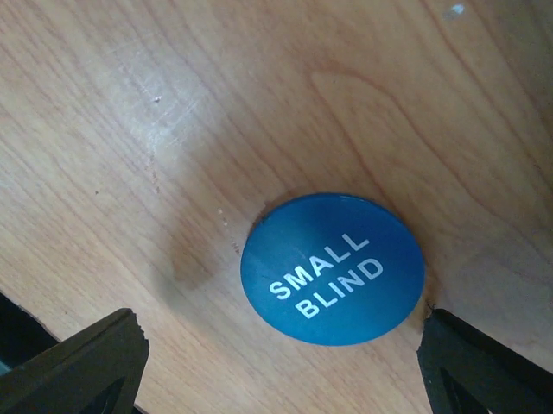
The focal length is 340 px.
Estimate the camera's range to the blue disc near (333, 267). 90 mm.
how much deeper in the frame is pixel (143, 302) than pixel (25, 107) 23 mm.
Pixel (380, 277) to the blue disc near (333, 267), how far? 13 mm.
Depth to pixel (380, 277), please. 89 mm.
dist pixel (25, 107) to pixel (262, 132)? 61 mm.
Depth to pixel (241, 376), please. 117 mm.
